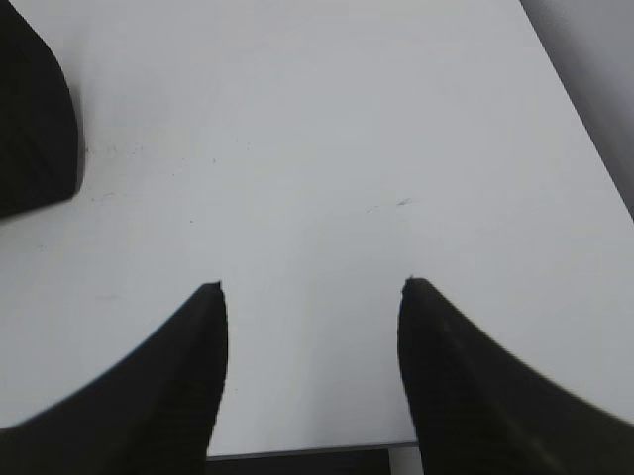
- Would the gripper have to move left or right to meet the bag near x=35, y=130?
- Left, as far as I can tell.
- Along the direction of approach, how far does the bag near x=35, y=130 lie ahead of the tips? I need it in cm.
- Roughly 25.7 centimetres.
